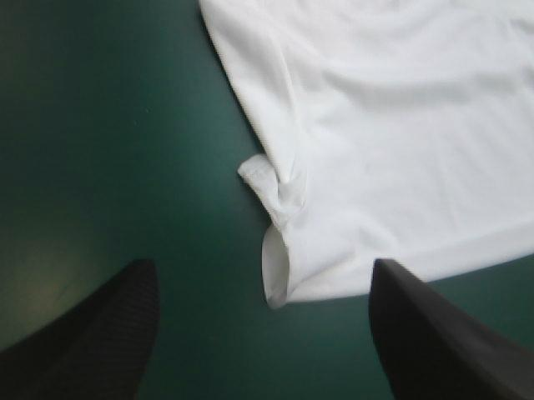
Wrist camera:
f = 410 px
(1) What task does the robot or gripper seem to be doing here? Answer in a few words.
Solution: Handling or folding cloth
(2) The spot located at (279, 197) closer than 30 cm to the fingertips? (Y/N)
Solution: Y.
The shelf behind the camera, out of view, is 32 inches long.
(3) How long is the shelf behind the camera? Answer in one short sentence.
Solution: The shelf behind the camera is 32 inches long.
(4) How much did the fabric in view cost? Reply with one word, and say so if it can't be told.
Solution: Unknown
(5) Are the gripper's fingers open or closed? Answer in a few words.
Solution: Open, with nothing between them
